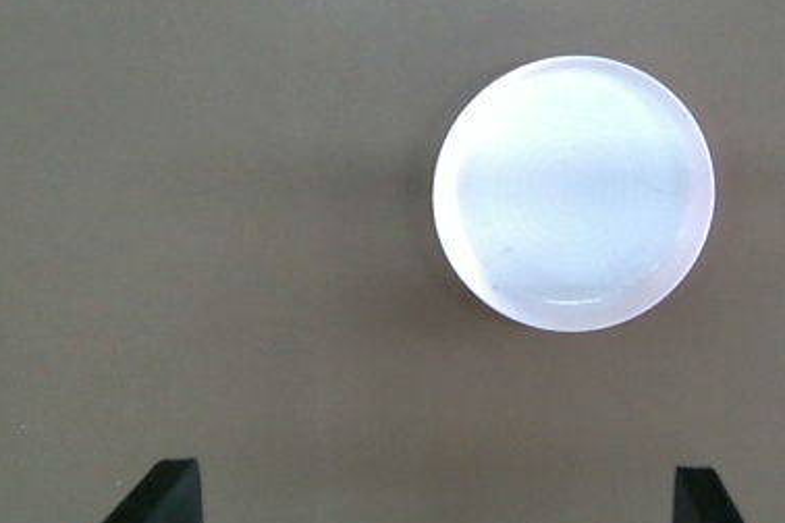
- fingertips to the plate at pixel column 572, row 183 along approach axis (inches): 15.1
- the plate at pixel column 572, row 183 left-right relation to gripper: right
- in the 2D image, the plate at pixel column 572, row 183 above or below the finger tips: above
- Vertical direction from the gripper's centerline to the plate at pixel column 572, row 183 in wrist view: up
